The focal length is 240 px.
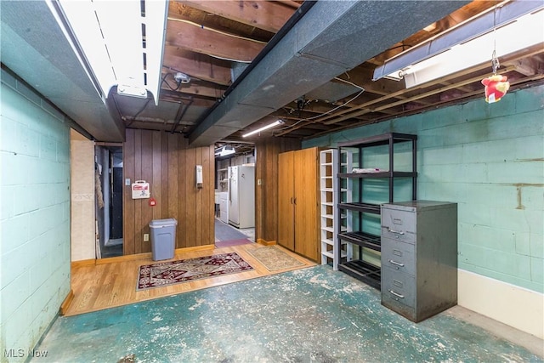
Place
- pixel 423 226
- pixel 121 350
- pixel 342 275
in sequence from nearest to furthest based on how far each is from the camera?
pixel 121 350 < pixel 423 226 < pixel 342 275

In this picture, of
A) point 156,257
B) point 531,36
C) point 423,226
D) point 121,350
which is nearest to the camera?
point 531,36

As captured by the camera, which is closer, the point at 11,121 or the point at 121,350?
the point at 11,121

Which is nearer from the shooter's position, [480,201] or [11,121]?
[11,121]

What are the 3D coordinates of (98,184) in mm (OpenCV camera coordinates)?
(-2942, 43, 4070)

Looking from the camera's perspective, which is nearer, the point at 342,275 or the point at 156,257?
the point at 342,275

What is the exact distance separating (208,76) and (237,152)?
5.85 meters

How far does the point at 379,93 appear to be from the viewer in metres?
2.42

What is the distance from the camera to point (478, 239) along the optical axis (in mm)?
2607

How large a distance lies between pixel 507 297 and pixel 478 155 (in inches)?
57.3

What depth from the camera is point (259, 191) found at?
534cm

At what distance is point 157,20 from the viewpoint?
102 centimetres

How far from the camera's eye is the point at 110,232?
5.52 meters

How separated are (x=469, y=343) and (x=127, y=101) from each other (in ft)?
14.0

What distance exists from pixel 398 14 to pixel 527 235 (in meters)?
2.59

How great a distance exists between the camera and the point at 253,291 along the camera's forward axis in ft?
9.98

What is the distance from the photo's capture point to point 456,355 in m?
1.96

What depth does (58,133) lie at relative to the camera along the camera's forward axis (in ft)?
8.00

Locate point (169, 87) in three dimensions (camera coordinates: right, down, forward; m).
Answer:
(-1.03, -0.94, 2.41)

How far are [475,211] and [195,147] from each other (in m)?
4.45

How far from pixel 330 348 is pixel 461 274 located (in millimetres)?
1832

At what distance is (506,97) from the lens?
2408 millimetres

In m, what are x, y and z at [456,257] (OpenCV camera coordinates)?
(2.13, 0.87, 2.77)
